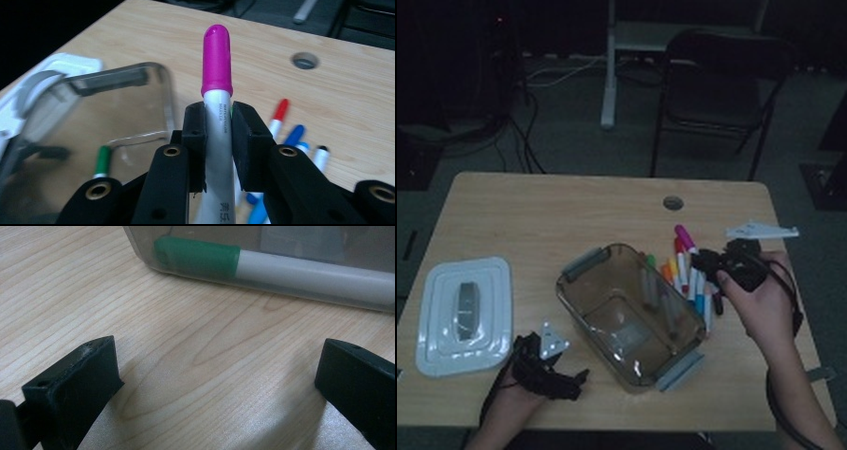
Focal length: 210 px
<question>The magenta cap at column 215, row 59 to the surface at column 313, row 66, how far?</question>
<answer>336 mm</answer>
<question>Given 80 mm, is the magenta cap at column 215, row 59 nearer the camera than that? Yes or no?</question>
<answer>No</answer>
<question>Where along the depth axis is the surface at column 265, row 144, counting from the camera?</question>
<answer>75 mm</answer>
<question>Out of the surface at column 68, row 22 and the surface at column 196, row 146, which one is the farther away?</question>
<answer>The surface at column 68, row 22</answer>
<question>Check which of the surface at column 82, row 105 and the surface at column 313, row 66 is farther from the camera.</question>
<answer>The surface at column 313, row 66</answer>
